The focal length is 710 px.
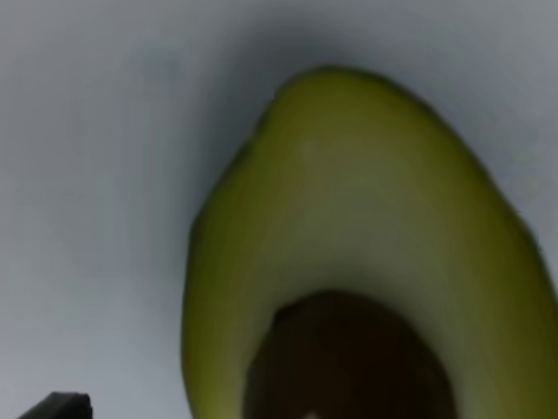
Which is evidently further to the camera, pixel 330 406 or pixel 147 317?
pixel 147 317

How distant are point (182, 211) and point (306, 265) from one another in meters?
0.030

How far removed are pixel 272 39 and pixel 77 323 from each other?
2.71 inches

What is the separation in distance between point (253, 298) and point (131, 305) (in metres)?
0.035

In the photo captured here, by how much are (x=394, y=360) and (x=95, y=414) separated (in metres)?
0.047

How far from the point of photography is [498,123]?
5.41 inches

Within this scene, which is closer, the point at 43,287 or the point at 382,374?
the point at 382,374

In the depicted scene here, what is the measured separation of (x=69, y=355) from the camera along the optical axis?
15.1cm

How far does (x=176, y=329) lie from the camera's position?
0.151 metres

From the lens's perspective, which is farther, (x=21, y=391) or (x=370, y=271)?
(x=21, y=391)

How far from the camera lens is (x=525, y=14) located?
0.409 ft

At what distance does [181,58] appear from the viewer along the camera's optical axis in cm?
12.4

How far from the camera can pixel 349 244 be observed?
0.392 ft

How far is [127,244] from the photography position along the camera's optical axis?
140 mm

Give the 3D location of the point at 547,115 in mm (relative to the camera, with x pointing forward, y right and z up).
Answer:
(137, 52, 18)

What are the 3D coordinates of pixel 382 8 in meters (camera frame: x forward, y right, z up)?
(0.125, 0.018, 0.035)

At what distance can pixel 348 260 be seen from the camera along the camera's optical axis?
0.393ft

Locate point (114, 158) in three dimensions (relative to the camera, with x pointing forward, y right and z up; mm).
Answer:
(130, -29, 9)

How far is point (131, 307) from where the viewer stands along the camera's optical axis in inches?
5.78

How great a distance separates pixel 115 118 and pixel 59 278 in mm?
35

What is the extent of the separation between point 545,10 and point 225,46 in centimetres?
5.6
